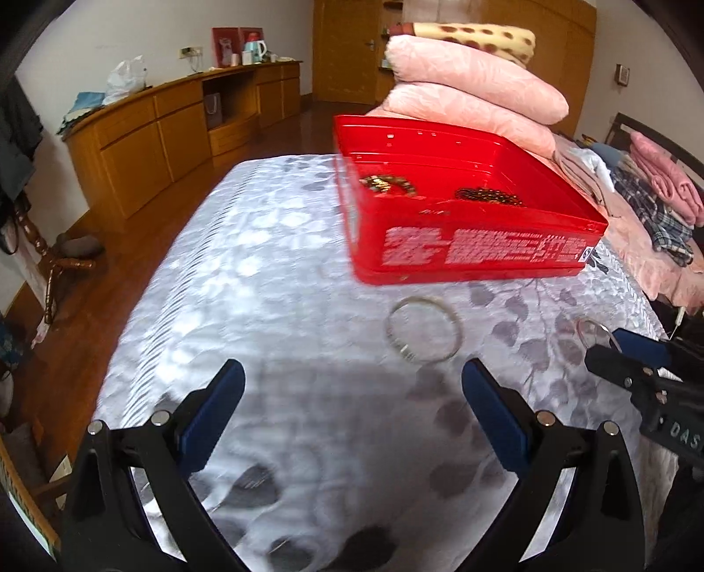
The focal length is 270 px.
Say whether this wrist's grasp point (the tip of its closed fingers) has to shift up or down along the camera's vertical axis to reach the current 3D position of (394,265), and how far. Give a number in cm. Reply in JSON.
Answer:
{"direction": "up", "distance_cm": 5.0}

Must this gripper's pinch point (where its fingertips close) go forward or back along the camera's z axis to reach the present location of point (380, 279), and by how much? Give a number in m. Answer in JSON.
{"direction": "forward", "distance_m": 0.050}

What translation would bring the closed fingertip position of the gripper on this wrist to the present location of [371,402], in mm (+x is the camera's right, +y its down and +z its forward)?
(9, 24, 2)

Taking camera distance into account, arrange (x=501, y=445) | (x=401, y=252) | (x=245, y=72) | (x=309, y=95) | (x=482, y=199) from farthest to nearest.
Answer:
1. (x=309, y=95)
2. (x=245, y=72)
3. (x=482, y=199)
4. (x=401, y=252)
5. (x=501, y=445)

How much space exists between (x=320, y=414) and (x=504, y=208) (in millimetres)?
160

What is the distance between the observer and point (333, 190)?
0.912 feet

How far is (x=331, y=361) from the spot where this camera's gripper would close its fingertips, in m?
0.022

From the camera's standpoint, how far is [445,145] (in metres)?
0.324

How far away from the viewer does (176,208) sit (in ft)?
3.631

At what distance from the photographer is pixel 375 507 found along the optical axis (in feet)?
0.311

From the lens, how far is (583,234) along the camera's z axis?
0.551 ft

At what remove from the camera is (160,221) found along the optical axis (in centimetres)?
103.6

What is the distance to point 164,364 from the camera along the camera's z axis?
0.133 m

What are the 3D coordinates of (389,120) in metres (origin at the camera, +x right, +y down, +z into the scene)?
(0.045, -0.214, 0.294)

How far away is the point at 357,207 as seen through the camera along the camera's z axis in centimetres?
15.3

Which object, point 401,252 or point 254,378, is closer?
point 254,378

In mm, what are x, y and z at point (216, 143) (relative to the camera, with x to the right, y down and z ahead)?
(-905, -960, 1425)

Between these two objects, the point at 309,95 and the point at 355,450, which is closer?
the point at 355,450

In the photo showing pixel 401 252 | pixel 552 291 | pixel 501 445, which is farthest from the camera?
pixel 552 291

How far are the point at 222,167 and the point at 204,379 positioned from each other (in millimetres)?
1697

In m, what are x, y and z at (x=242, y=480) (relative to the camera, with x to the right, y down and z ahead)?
(-0.054, 0.092, 0.098)

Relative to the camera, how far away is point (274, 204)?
25.3cm

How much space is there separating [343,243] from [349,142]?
17.7 cm

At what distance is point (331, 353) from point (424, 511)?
10.1 cm

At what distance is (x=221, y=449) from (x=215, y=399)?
0.055 m

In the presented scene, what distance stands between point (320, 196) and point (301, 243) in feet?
0.259

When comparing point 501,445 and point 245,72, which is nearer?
point 501,445
